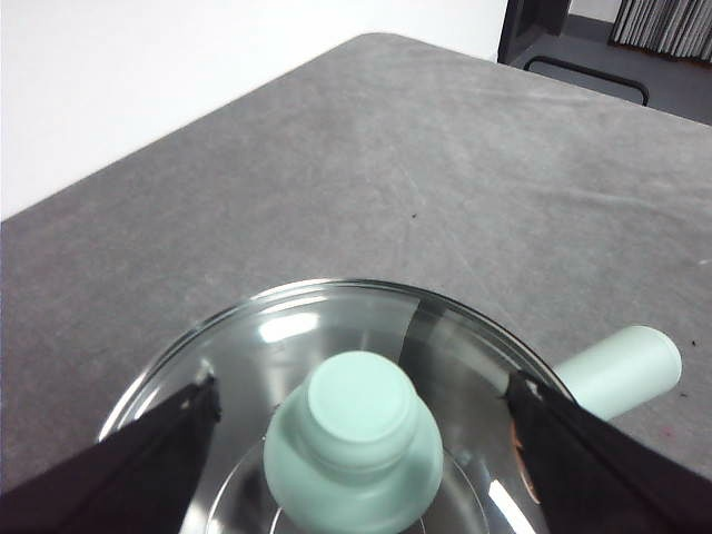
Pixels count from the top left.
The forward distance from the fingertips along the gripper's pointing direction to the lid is 2.6 in.
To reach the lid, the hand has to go left.
